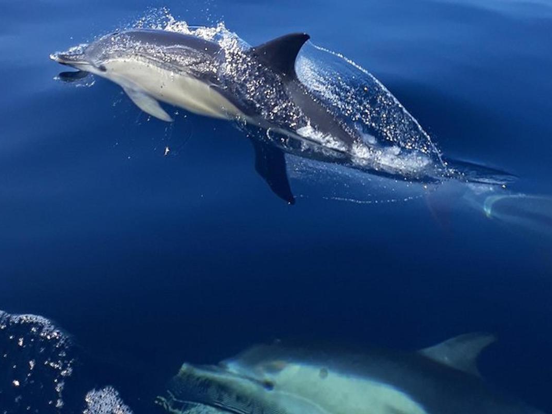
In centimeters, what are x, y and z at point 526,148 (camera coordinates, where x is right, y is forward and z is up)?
(289, 767, 68)

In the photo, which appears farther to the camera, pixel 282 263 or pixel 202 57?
pixel 202 57

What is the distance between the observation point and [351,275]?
5.59 metres

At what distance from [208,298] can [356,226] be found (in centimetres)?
167

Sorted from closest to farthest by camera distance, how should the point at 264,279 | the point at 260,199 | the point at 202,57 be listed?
1. the point at 264,279
2. the point at 260,199
3. the point at 202,57

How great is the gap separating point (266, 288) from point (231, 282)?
0.95 ft

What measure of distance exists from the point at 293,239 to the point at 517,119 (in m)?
3.95

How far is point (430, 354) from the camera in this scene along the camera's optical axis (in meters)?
4.86

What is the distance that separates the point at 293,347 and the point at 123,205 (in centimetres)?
239

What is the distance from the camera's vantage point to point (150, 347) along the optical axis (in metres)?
4.77

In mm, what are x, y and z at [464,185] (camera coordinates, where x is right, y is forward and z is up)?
(1953, 6893, 226)

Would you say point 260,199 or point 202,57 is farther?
point 202,57

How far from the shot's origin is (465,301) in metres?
5.39

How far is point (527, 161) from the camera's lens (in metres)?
7.41

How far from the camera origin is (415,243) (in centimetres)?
602

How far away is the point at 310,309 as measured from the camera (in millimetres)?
5191

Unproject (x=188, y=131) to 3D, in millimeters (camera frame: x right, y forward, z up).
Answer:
(-1015, 7652, 877)

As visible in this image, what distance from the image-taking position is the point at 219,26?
10.6 meters

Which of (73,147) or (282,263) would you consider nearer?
(282,263)

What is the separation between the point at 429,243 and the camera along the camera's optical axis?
19.8ft

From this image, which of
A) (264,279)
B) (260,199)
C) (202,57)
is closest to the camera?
(264,279)

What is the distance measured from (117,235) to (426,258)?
9.01 ft

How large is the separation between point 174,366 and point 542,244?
368 cm
